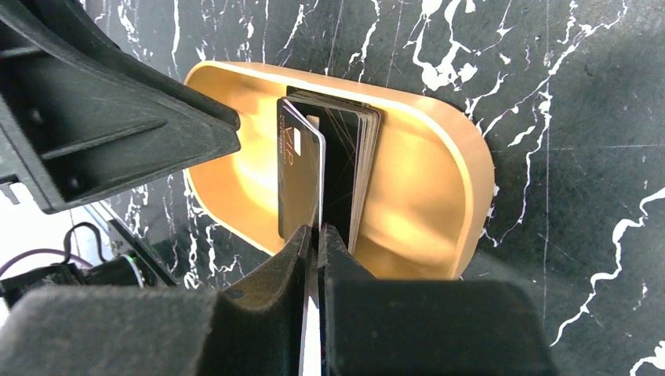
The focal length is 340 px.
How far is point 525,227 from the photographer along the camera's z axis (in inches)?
5.88

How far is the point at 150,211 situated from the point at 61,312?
423mm

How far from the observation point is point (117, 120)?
0.15 meters

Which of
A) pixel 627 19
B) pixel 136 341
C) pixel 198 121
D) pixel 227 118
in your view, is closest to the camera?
pixel 136 341

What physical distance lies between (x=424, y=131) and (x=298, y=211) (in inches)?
2.99

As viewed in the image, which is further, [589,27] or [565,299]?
[565,299]

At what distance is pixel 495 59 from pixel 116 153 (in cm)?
17.0

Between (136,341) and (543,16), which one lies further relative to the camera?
(543,16)

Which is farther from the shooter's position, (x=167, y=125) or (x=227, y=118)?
(x=227, y=118)

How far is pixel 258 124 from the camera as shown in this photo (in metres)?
0.23

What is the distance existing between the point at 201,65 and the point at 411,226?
0.485 feet

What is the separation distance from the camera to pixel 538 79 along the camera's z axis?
5.18 inches

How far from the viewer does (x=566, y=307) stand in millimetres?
147

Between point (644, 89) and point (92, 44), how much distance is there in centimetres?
25.0

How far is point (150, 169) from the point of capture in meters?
0.16

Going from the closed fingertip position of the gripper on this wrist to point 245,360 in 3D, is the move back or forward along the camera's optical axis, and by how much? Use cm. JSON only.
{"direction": "back", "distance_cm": 10.4}

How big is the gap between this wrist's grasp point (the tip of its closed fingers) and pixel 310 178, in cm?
2.7

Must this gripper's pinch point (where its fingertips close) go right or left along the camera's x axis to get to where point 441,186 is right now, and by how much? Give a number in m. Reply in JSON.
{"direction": "right", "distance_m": 0.060}

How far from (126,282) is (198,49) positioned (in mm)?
333

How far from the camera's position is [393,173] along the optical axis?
178mm

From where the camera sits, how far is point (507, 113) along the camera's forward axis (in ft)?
0.46

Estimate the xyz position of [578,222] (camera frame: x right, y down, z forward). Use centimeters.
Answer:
(9.9, 1.3, 13.6)

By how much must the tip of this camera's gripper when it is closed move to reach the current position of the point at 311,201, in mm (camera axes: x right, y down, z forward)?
(-2, -13, 15)

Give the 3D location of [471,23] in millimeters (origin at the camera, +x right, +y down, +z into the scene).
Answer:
(58, -70, 141)

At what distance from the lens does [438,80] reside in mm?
155

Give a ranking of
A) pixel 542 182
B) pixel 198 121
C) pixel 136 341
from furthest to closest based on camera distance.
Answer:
pixel 198 121, pixel 542 182, pixel 136 341

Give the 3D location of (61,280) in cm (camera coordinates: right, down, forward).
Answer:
(-31.7, 10.3, 39.2)
